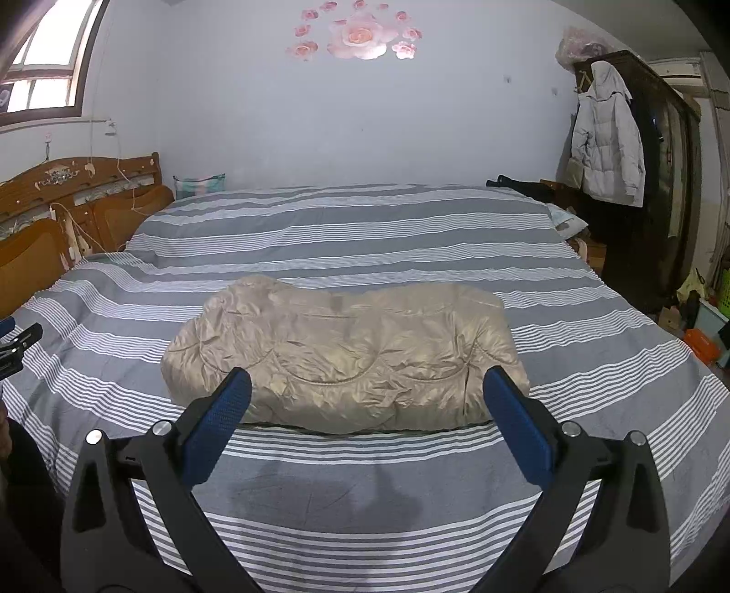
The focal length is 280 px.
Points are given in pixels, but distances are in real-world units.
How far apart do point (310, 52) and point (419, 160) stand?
40.24 inches

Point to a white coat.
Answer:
[607,136]

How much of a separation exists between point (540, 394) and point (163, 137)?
2.384 meters

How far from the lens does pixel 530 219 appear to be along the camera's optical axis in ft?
3.555

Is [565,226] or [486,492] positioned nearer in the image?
[486,492]

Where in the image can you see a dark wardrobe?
[662, 182]

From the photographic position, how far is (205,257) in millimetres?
1036

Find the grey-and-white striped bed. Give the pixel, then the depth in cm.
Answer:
(365, 227), 110.2 cm

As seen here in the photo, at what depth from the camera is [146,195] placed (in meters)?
1.323

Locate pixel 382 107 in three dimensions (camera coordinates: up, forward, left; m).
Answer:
(1.113, 1.464, -0.119)

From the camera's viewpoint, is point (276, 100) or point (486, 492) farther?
point (276, 100)

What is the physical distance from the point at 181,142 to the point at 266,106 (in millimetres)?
670

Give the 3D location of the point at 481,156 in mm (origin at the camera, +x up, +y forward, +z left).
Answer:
(867, 1573, -770)

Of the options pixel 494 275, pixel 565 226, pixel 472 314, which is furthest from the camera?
pixel 565 226

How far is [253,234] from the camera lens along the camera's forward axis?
110.7 cm

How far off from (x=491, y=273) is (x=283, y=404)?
73.0 centimetres

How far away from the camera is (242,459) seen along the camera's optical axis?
267 millimetres

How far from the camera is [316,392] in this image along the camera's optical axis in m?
0.272

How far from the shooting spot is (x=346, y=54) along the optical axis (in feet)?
4.279

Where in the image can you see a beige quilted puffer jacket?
(347,356)

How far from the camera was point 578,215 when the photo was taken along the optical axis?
5.152 ft
